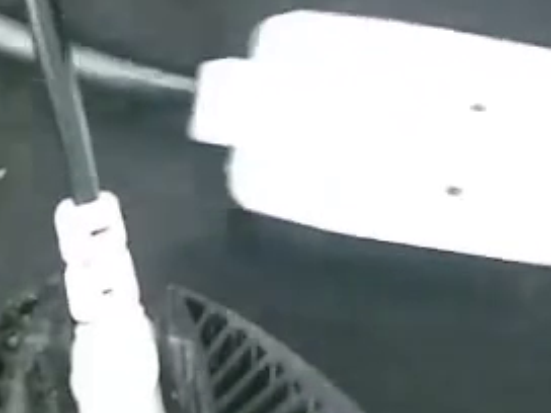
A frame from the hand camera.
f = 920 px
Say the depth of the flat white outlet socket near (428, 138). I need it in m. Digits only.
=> 0.130
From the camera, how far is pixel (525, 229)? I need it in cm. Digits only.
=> 13.6
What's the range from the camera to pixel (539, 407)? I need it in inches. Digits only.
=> 6.5
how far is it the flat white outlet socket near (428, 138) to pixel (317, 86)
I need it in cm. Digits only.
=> 1.7
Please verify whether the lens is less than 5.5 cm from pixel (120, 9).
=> no
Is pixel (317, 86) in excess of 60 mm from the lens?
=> yes
